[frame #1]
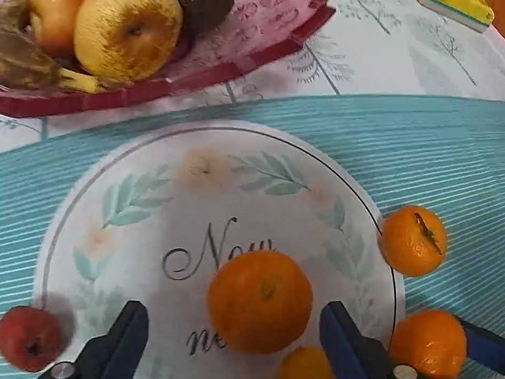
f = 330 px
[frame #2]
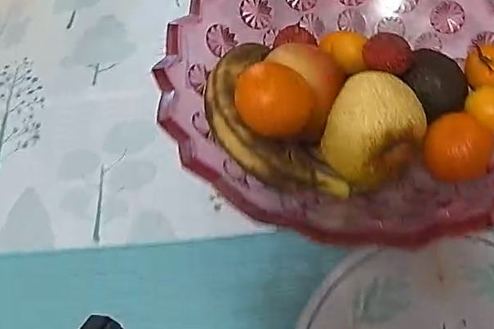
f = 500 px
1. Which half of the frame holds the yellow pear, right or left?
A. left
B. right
B
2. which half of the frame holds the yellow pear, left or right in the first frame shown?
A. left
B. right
A
